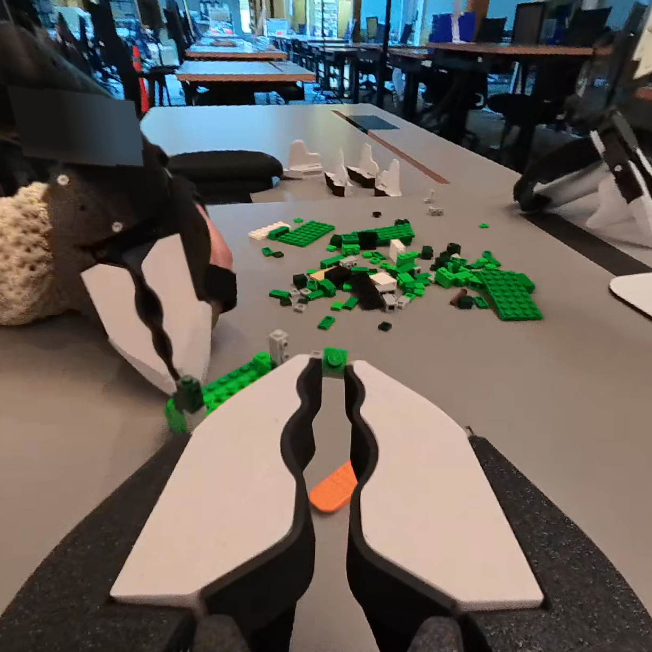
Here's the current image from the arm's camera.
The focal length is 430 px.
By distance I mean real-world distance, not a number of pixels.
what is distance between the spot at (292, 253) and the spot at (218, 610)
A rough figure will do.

16in

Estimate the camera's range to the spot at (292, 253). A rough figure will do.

18in

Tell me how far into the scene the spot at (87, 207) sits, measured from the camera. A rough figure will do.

10in

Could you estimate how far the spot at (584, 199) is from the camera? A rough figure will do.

24in

